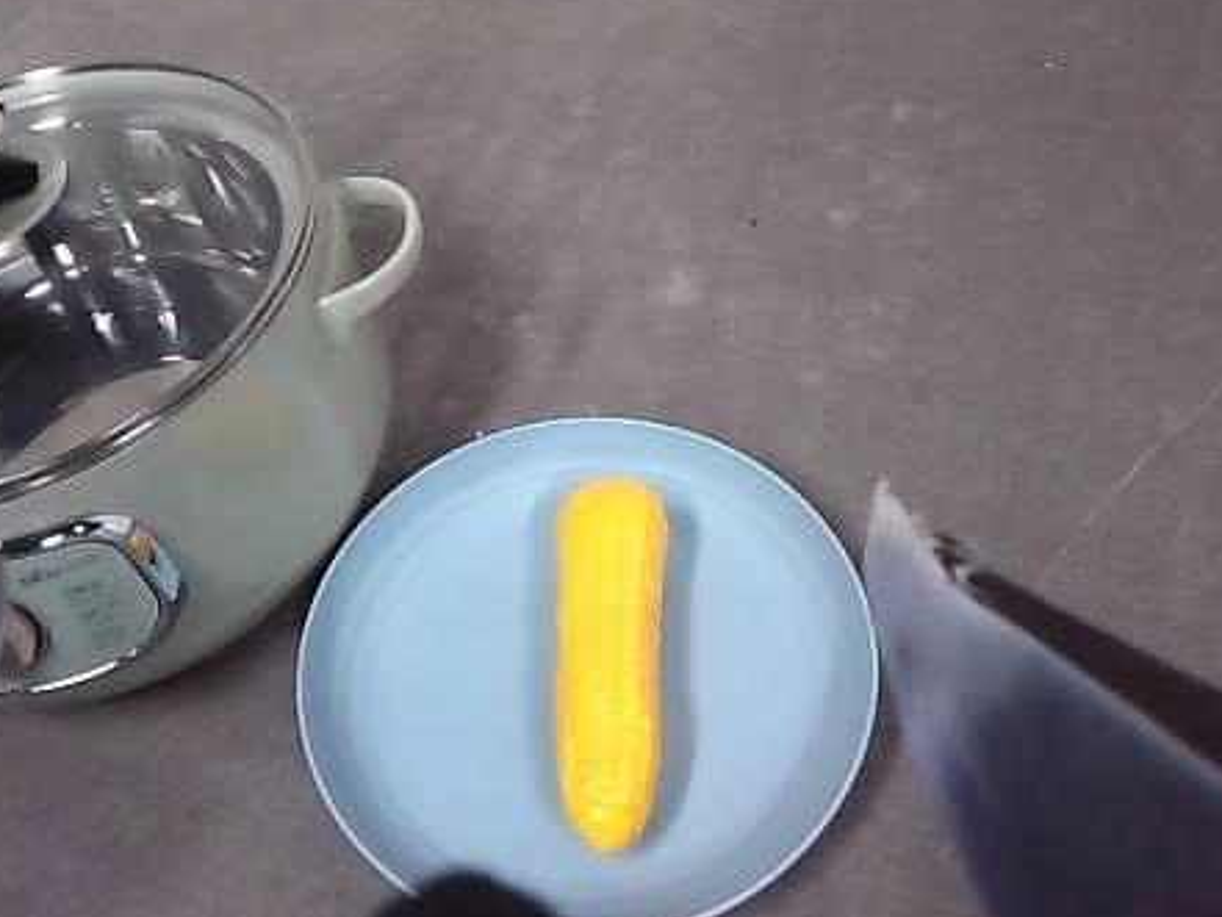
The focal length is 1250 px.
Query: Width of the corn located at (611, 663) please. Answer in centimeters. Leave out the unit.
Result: 3.5
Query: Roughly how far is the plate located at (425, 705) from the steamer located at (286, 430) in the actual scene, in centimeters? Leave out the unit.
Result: 11.1
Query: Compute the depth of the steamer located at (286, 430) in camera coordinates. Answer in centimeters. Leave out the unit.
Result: 43.6
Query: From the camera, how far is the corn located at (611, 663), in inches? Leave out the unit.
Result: 16.2
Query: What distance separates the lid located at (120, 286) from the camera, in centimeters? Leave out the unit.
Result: 57.6
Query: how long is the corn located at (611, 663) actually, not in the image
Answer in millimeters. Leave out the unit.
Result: 129
